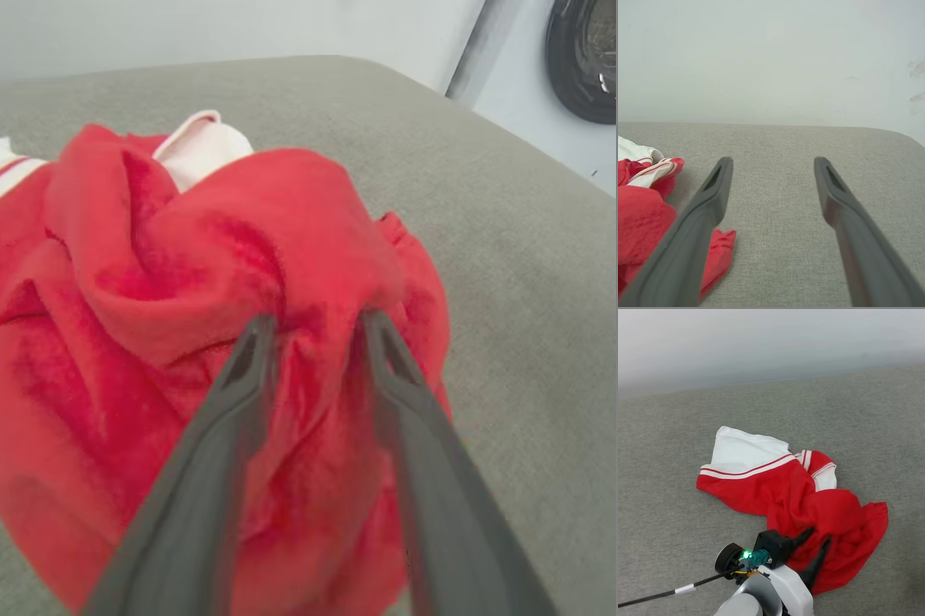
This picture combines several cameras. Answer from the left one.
Of the point at (469, 149) and the point at (528, 328), which has the smaller depth? Reply in plain English.
It's the point at (528, 328).
Which is closer to the camera if you compare the point at (371, 34) and the point at (576, 384)? Reply in plain English.
The point at (576, 384).
camera to the point at (170, 45) distance pls
Reply in plain English.
52.8 centimeters or so.
